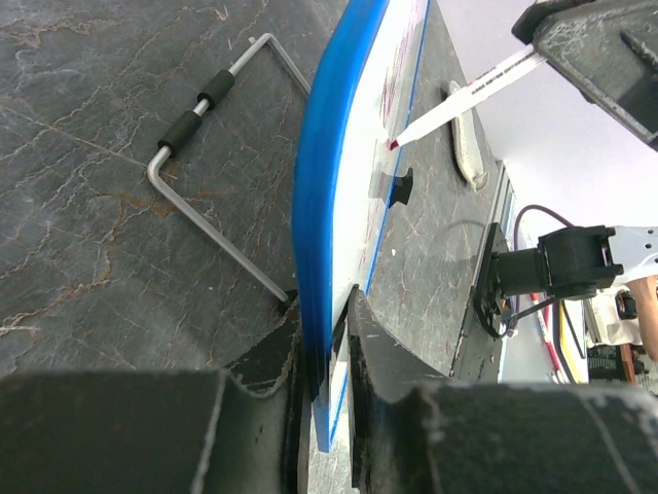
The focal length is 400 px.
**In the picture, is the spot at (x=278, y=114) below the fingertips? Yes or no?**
no

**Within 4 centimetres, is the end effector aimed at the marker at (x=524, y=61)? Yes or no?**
no

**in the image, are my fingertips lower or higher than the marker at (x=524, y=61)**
lower

